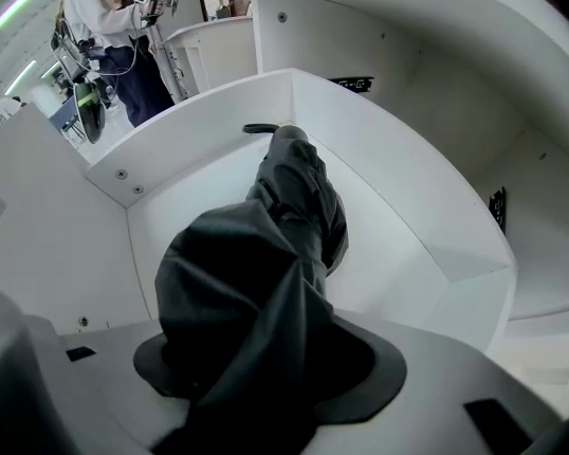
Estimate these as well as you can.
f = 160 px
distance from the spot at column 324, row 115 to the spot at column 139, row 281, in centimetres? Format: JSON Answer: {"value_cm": 27.0}
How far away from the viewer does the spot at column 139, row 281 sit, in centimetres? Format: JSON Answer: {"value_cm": 12.6}
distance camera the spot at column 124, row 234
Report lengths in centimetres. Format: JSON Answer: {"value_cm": 13.7}
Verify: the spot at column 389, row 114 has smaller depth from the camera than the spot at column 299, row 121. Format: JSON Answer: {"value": true}
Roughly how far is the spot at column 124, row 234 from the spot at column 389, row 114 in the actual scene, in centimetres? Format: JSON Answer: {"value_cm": 29.3}
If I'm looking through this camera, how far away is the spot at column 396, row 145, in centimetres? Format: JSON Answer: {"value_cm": 11.6}
